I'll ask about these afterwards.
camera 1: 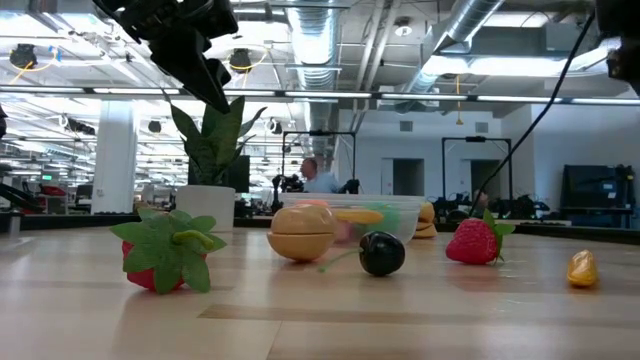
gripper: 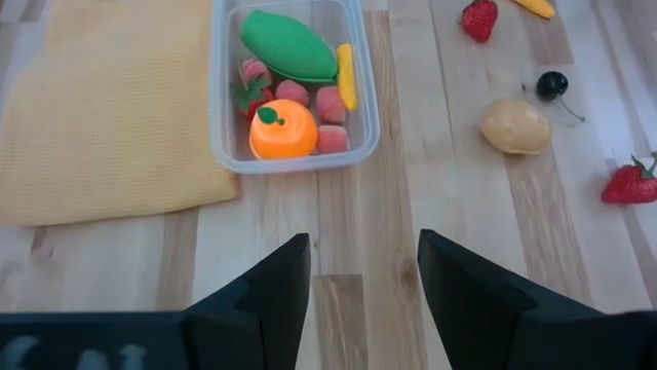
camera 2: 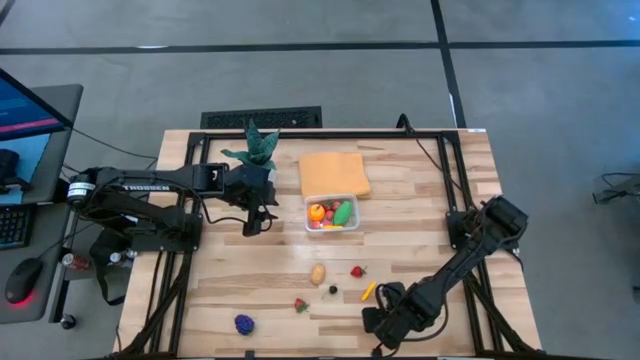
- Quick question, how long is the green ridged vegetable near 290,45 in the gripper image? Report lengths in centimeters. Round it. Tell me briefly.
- Maybe 9 cm.
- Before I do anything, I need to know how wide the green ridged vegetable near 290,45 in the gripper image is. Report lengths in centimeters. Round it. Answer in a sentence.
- I'd put it at 5 cm.
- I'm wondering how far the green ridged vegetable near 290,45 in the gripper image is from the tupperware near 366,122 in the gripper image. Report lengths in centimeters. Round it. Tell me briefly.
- About 10 cm.
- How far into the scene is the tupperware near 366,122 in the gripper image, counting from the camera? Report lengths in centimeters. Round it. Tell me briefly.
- 25 cm or so.
